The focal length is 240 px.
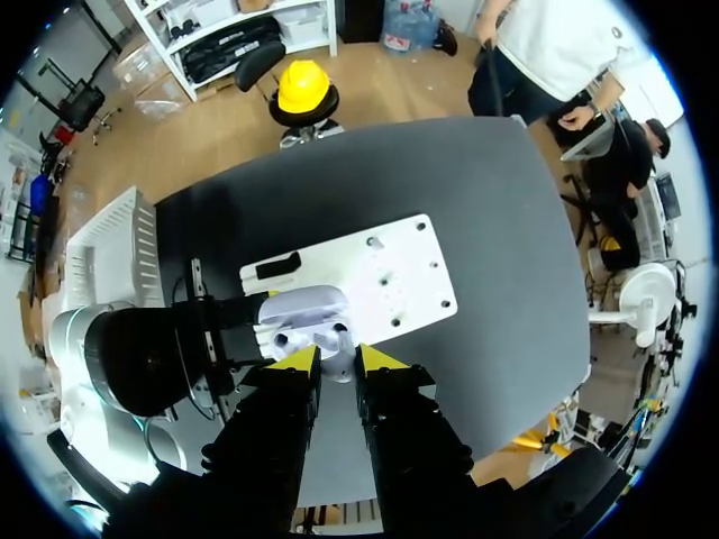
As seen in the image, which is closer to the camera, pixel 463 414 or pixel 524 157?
pixel 463 414

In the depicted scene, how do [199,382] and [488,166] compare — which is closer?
[199,382]

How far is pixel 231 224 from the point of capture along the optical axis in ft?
1.162

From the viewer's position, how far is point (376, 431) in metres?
0.061

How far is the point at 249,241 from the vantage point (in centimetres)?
35.0

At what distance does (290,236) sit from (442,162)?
0.945ft

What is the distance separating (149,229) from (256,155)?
3.408 feet

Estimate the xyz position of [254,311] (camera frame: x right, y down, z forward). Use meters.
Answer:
(-0.059, 0.032, 0.143)

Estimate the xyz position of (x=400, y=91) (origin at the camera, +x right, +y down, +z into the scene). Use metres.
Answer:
(0.360, -1.129, 1.256)

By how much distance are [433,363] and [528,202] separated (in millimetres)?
360

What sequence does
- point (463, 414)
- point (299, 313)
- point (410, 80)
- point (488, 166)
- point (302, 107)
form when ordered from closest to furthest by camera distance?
point (299, 313)
point (463, 414)
point (488, 166)
point (302, 107)
point (410, 80)

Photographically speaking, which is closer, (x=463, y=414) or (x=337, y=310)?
(x=337, y=310)

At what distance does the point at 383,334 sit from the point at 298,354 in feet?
0.800

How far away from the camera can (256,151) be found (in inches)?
47.59

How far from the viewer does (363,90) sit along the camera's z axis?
4.120 ft

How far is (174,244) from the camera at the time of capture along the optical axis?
35.0 centimetres

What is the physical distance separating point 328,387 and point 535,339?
38.3 centimetres

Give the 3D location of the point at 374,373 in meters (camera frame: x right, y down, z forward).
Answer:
(0.011, 0.044, 0.085)

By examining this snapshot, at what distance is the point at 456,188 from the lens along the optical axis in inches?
14.29

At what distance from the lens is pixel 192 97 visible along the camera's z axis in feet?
3.973

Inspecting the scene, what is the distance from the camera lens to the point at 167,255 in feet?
1.139

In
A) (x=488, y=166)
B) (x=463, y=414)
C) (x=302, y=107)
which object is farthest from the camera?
(x=302, y=107)

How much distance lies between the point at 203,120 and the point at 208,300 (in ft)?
5.779
